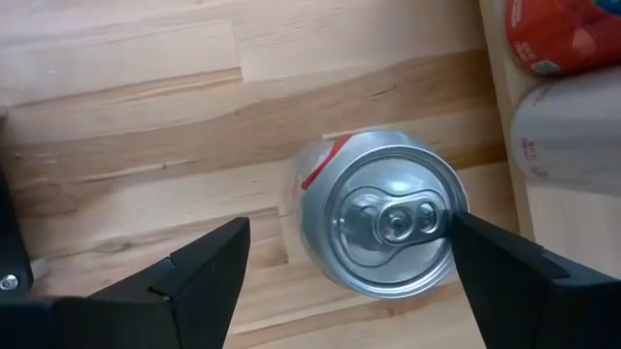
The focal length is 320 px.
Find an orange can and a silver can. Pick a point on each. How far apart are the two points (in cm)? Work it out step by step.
Orange can: at (564, 32), depth ≈ 15.2 cm
Silver can: at (380, 193), depth ≈ 10.6 cm
Offset in the image plane ≈ 12.6 cm
Depth offset = 15.2 − 10.6 = 4.6 cm
Straight-line distance = √(offset in the image plane² + depth offset²) = √(12.6² + 4.6²) = 13.4 cm
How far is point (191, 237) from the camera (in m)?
0.22
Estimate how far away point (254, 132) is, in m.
0.22
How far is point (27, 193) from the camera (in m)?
0.20
